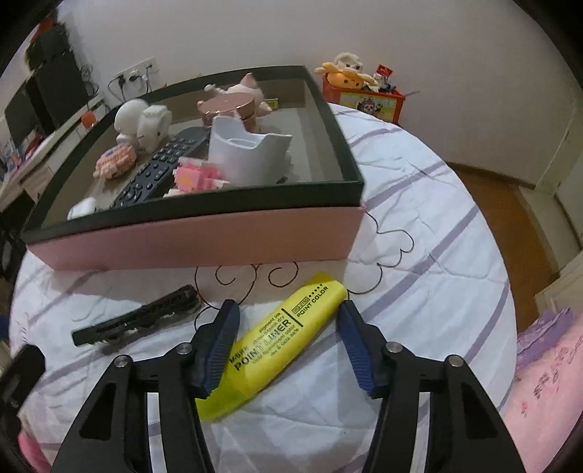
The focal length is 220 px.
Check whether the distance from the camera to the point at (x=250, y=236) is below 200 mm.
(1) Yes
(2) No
1
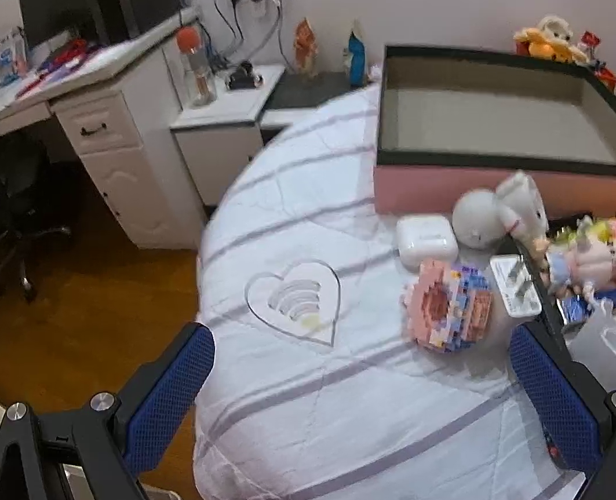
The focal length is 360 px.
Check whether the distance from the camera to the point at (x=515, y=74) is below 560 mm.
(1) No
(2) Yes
2
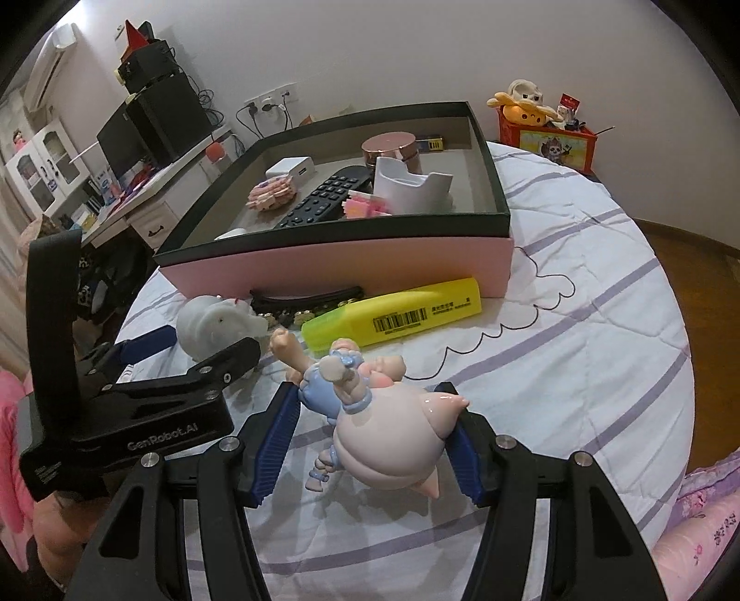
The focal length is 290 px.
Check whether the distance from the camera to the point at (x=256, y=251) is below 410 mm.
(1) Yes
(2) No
1
